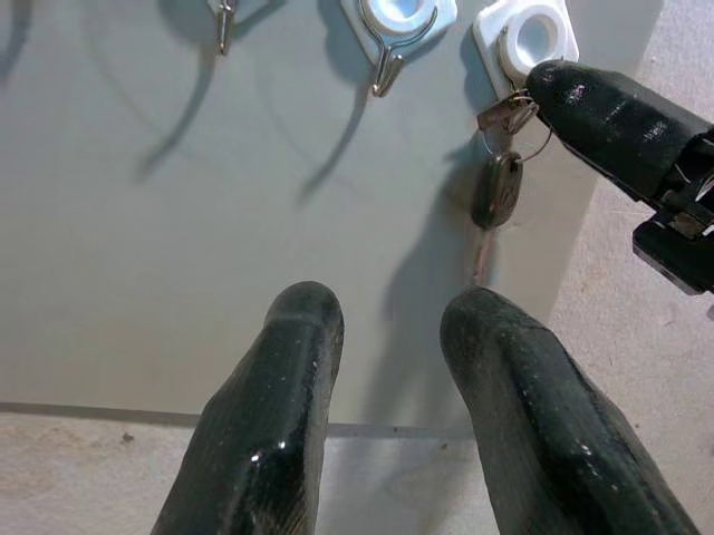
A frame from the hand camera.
Can you tell how far the keys at 499,177 is from the camera?
198 millimeters
How far off is the point at 156,401 from whoever took this picture?
200 millimeters
What's the distance from my viewpoint to the point at 52,343?
182 millimeters
So how far is the keys at 499,177 from the point at 350,252?
72 millimeters
If I'm looking through this camera, how far away is the point at 175,232?
178 millimeters
300 millimeters — is the point at 461,59 closer than that to the camera? (Y/N)
Y
Give the depth of the point at 350,252 relative to the camera.
196 millimeters
